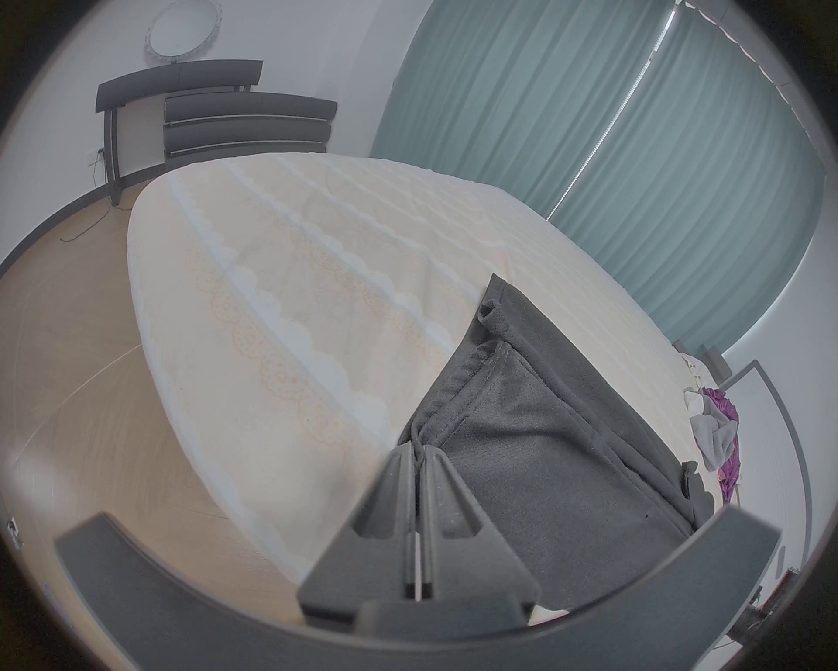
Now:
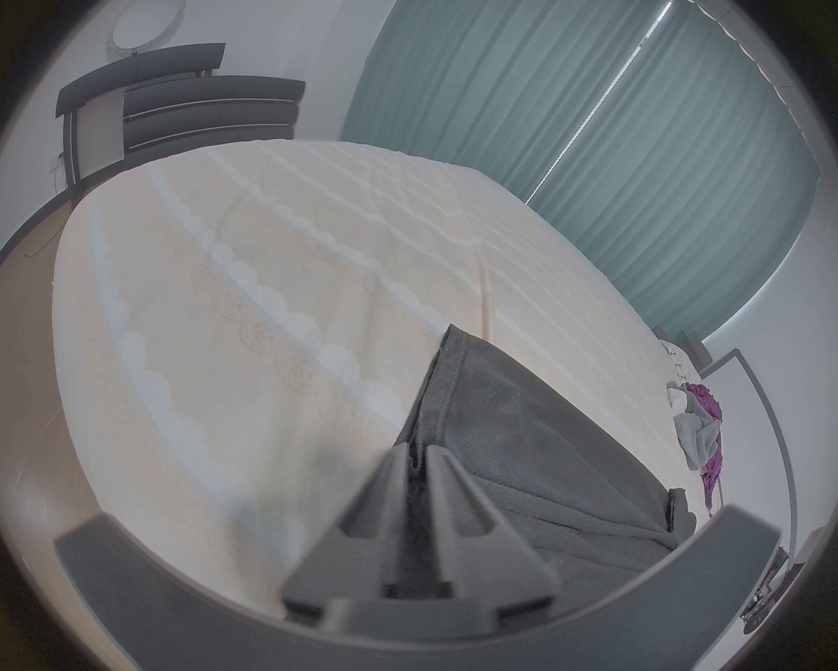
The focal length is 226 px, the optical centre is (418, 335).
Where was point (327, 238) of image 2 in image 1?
[387, 230]
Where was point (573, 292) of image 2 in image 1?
[588, 294]
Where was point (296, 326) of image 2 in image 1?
[375, 280]
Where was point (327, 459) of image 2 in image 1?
[402, 363]
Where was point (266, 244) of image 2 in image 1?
[344, 228]
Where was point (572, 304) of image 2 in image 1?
[587, 303]
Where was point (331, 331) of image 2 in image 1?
[400, 286]
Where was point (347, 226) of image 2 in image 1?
[401, 224]
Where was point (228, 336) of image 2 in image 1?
[326, 279]
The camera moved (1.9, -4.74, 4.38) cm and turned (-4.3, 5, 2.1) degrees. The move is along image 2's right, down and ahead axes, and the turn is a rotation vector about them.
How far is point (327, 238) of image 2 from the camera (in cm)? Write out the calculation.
In image 1: (387, 230)
Lens distortion: too large to triangulate
Estimated depth ≈ 17.2 cm
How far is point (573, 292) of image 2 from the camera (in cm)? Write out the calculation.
In image 1: (588, 294)
Lens distortion: too large to triangulate
Estimated depth ≈ 39.6 cm
